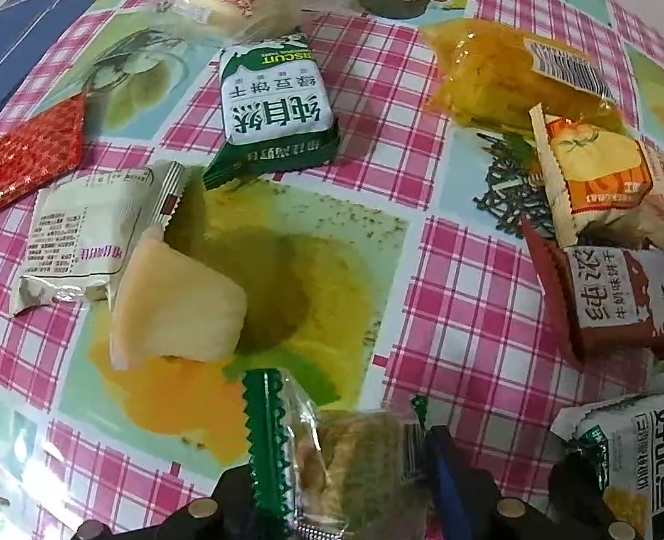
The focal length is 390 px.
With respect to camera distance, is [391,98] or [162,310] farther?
[391,98]

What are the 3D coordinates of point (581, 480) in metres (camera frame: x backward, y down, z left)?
(-0.098, 0.069, -0.087)

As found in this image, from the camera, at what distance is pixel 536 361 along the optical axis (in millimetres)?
130

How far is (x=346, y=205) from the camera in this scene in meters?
0.150

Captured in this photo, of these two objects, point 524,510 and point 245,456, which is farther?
point 245,456

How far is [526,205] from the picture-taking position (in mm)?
154

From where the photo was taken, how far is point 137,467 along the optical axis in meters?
0.113

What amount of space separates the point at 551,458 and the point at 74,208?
0.693ft

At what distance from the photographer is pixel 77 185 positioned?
0.438 ft

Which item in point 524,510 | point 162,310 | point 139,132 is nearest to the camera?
point 524,510

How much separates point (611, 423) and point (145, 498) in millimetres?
168

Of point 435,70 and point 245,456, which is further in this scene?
point 435,70

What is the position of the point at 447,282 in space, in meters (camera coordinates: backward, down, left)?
(-0.140, 0.004, -0.043)

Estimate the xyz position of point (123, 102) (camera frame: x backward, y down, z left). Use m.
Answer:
(-0.171, -0.094, 0.110)

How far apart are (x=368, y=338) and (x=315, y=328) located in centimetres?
1.9

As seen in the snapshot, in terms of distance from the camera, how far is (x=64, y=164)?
0.151m

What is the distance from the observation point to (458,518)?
6.9 cm

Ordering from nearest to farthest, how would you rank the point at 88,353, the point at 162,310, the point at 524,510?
the point at 524,510 < the point at 162,310 < the point at 88,353

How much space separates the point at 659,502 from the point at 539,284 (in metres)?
0.103

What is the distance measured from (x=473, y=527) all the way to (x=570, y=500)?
6.5cm

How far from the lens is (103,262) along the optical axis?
0.390 feet

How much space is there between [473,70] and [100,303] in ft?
0.585

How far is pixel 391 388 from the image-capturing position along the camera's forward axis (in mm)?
126
